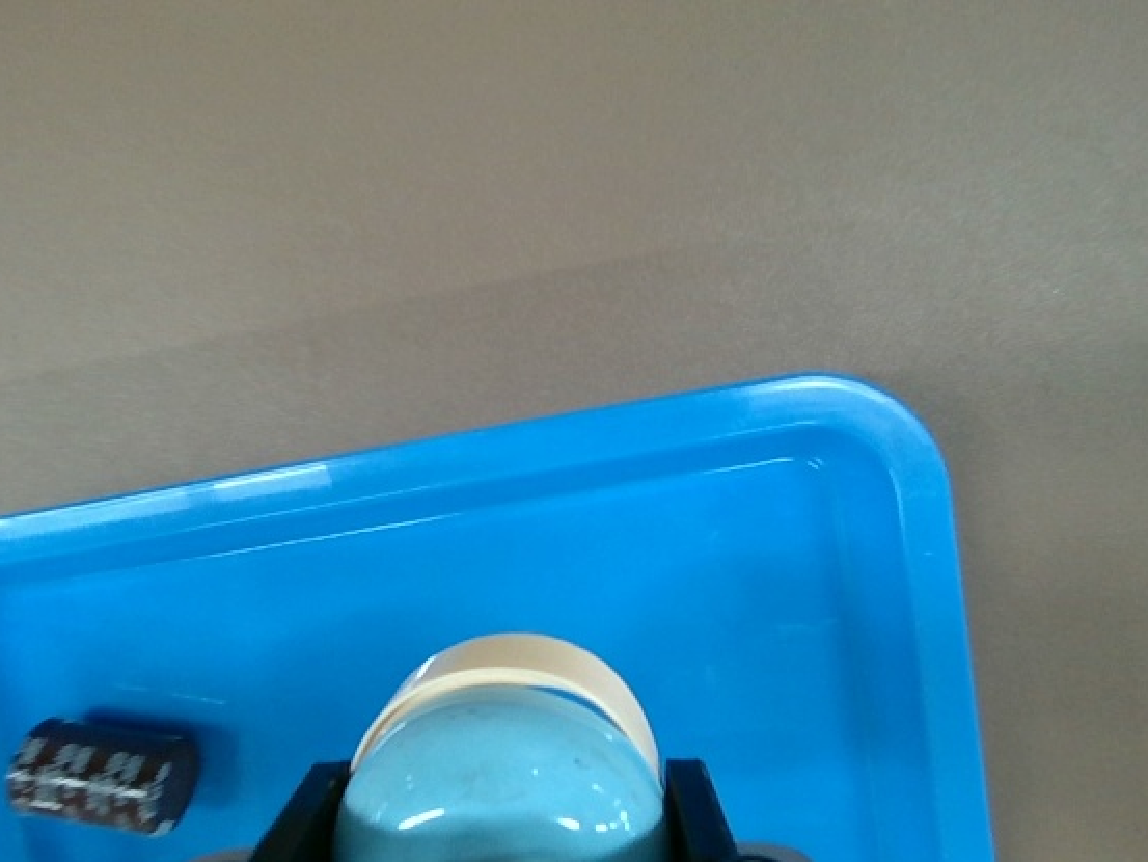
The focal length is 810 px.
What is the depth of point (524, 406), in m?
0.246
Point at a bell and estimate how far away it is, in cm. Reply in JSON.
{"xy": [499, 802], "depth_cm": 12.0}
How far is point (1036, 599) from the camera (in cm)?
24.2
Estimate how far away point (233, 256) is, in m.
0.247
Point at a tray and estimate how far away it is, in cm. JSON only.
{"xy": [885, 622], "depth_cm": 22.7}
